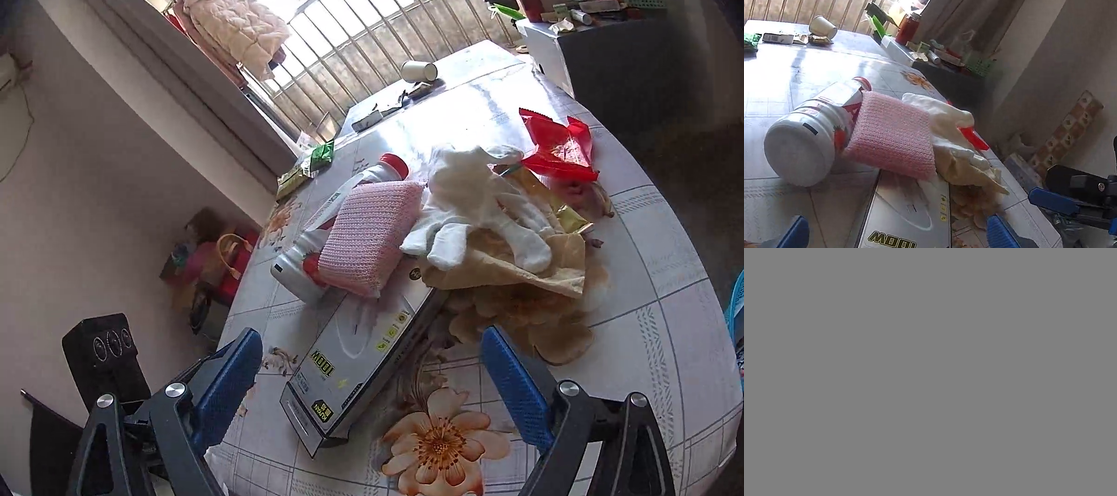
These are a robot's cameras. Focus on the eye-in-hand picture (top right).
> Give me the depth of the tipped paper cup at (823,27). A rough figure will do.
From where the picture was taken, the tipped paper cup at (823,27) is about 65cm away.
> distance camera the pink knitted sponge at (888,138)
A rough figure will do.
In camera coordinates, the pink knitted sponge at (888,138) has a depth of 21cm.
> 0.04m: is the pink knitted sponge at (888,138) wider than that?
yes
